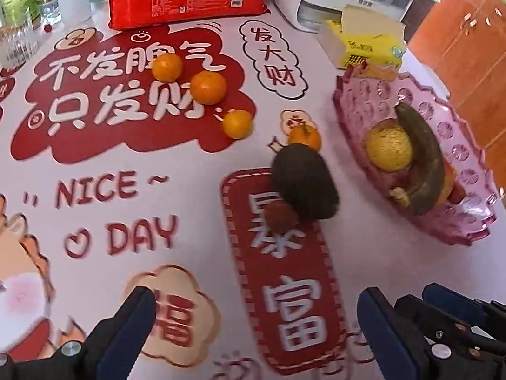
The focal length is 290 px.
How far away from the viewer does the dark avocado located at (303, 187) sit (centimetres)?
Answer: 26
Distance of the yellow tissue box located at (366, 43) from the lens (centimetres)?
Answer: 40
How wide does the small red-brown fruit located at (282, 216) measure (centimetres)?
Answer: 3
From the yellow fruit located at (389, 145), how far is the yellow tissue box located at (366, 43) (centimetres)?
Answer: 24
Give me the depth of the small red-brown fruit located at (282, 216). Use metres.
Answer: 0.27
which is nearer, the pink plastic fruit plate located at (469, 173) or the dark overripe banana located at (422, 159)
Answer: dark overripe banana
